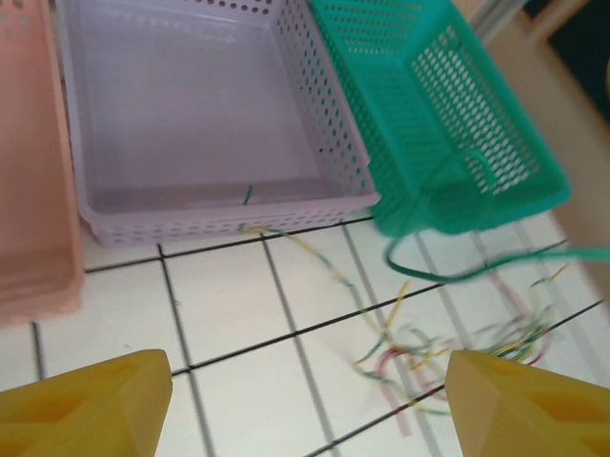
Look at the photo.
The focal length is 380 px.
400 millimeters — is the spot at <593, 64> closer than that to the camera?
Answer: No
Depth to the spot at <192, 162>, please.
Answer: 387 millimeters
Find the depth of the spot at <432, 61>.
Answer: 576 millimeters
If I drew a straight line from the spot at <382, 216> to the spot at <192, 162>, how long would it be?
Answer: 215 millimeters
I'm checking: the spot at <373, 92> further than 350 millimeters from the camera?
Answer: Yes
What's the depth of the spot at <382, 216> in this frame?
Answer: 428 millimeters
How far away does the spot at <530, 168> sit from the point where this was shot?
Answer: 486 millimeters
